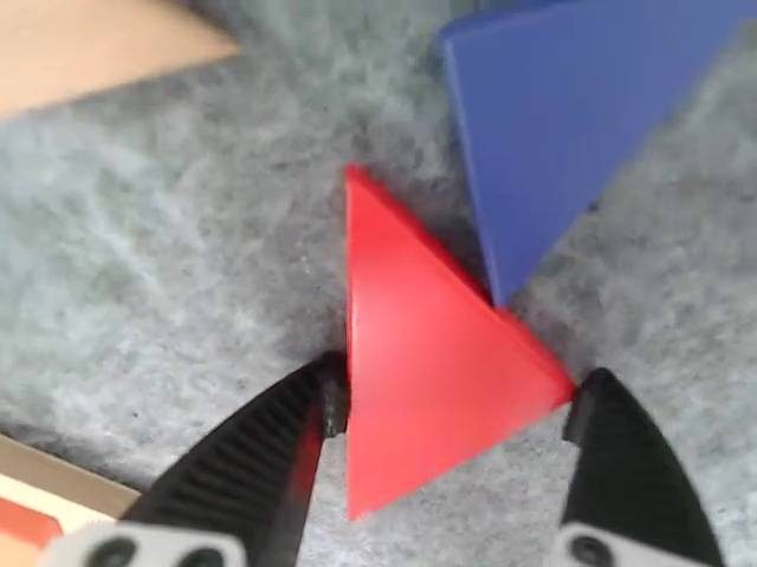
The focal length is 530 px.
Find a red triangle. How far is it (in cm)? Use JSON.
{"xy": [451, 375], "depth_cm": 10.8}
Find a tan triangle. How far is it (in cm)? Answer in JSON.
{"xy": [66, 50], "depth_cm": 7.1}
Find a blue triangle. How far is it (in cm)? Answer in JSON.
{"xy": [561, 85], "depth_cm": 7.6}
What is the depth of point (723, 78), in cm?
8.3
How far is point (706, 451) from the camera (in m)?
0.137
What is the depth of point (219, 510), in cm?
8.1
